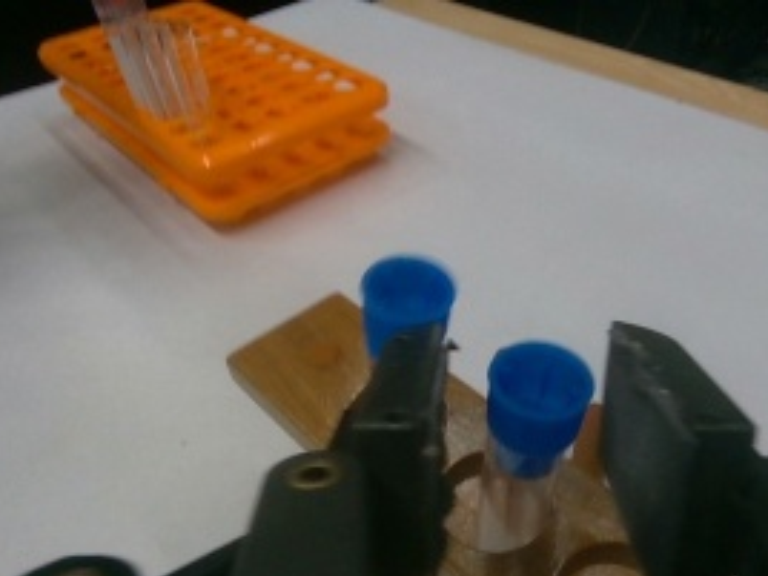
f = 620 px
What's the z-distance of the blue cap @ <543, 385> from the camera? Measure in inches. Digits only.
3.2
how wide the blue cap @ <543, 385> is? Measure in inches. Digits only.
0.5
